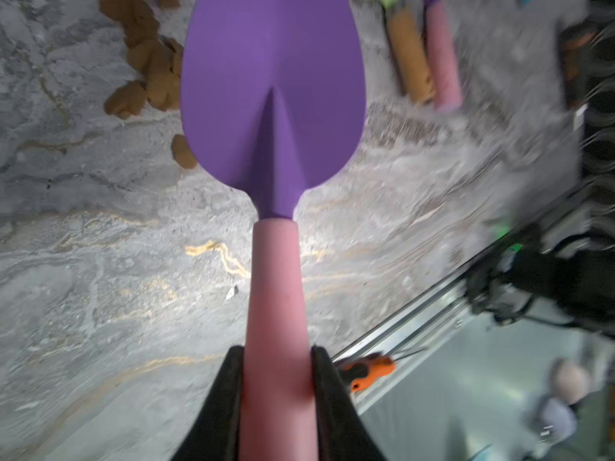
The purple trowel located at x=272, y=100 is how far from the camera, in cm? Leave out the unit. 10.1
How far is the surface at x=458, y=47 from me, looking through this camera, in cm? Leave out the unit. 32.1
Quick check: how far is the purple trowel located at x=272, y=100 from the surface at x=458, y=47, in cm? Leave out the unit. 33.3
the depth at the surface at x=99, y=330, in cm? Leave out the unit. 17.5
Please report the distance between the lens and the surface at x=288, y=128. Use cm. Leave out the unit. 10.2
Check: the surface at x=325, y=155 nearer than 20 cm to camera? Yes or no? Yes
